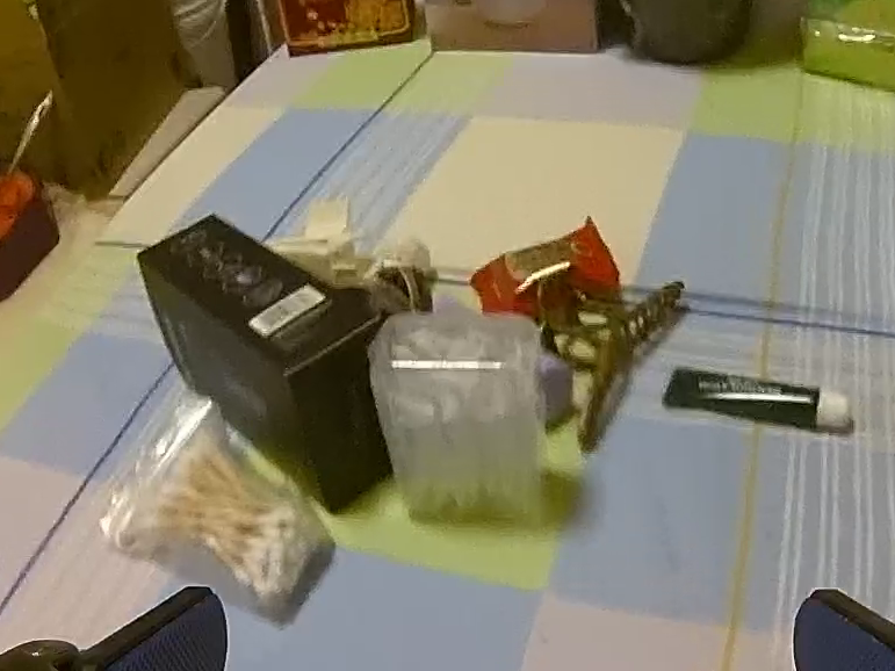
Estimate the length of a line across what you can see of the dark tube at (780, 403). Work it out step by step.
Physical span: about 8.2 cm
Opposite edges: (666, 386), (852, 415)
Span in pixels = sqrt((852 - 666)^2 + (415 - 386)^2) = 188 px
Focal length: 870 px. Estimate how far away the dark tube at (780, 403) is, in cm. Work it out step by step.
Depth = focal length * physical span / span in pixels = 870 * 8.2 / 188 = 37.9 cm
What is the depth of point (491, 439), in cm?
29.9
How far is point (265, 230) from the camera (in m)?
0.49
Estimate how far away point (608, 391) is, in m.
0.38
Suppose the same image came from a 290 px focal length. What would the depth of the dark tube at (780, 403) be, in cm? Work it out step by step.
Depth = focal length * physical span / span in pixels = 290 * 8.2 / 188 = 12.6 cm
